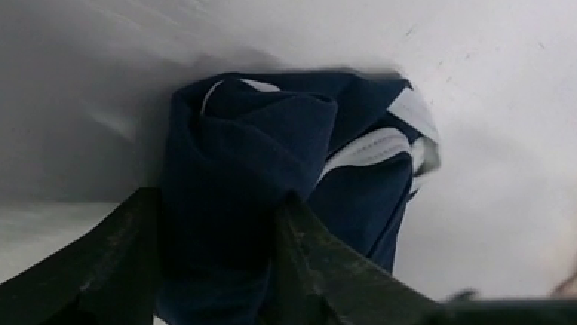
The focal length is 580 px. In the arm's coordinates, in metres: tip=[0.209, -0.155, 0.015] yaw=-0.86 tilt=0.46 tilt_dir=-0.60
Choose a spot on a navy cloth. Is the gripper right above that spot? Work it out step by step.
Navy cloth: at (252, 143)
Spot straight below the gripper: (215, 199)
Offset right in the picture ≈ 0.006 m
Offset up in the picture ≈ 0.027 m
Picture right, in the arm's axes = (cos(yaw), sin(yaw)) = (cos(-0.86), sin(-0.86)) = (0.652, -0.758)
Picture up, in the arm's axes = (-sin(yaw), cos(yaw)) = (0.758, 0.652)
Move = offset right × picture right + offset up × picture up = 0.006 × (0.652, -0.758) + 0.027 × (0.758, 0.652) = (0.024, 0.013) m
New position = tip + move = (0.209, -0.155) + (0.024, 0.013) = (0.233, -0.142) m
Distance to move = √(0.024² + 0.013²) = 0.027 m
Lined up (within 0.02 m)? 0.027 ≥ 0.02, so no
